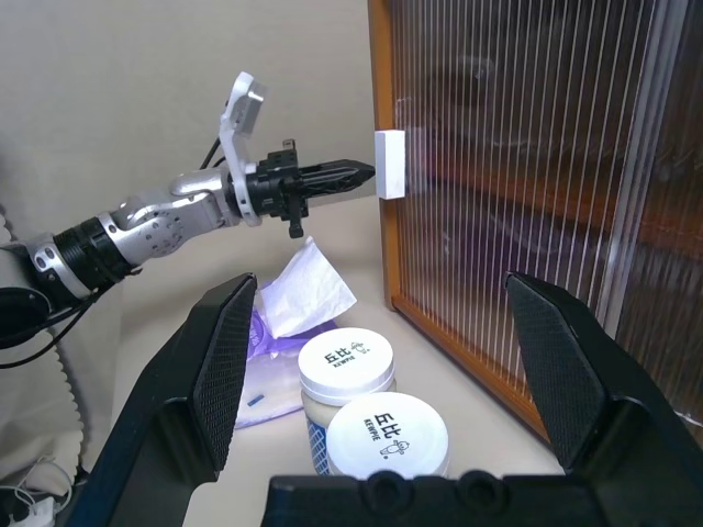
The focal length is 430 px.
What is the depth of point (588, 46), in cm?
19.0
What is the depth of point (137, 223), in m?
0.369
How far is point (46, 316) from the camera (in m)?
0.343
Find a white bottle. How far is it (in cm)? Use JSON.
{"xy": [393, 433], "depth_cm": 19.0}
